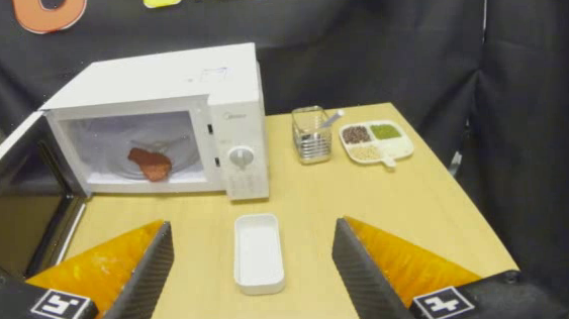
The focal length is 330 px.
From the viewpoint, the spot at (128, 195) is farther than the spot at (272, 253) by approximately 13.3 centimetres.
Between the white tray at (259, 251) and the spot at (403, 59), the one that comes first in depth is the white tray at (259, 251).
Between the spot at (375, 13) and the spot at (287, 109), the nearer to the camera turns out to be the spot at (375, 13).
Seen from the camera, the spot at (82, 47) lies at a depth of 79.3 centimetres.
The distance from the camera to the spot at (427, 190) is 61.5 centimetres.
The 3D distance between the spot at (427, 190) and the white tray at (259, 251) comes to 35.5 centimetres.
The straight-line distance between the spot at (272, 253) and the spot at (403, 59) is 79.6 centimetres.
